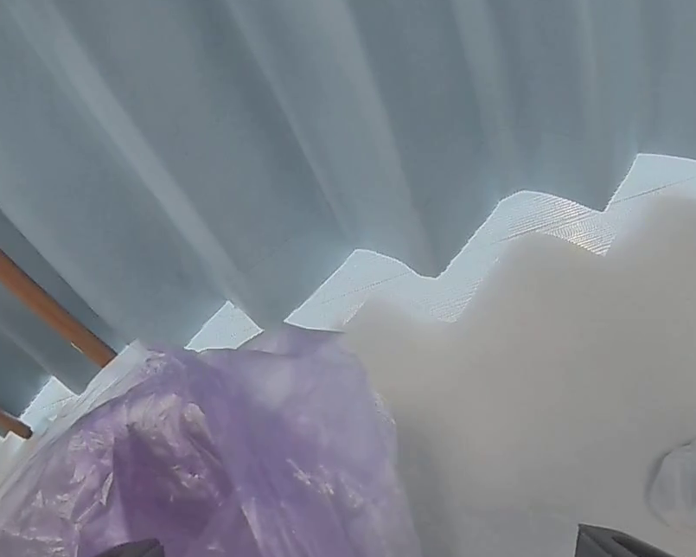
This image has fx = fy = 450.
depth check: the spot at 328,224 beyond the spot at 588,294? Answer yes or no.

yes

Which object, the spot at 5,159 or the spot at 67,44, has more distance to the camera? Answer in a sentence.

Between the spot at 5,159 and the spot at 67,44, the one lying at greater depth is the spot at 5,159.

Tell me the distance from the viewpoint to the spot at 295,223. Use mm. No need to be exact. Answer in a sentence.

The depth of the spot at 295,223 is 516 mm.

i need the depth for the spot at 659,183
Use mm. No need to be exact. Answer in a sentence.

Looking through the camera, the spot at 659,183 is about 466 mm away.

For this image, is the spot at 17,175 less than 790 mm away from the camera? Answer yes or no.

yes

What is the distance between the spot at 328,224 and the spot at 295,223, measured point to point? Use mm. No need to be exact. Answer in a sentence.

The distance separating the spot at 328,224 and the spot at 295,223 is roughly 48 mm.

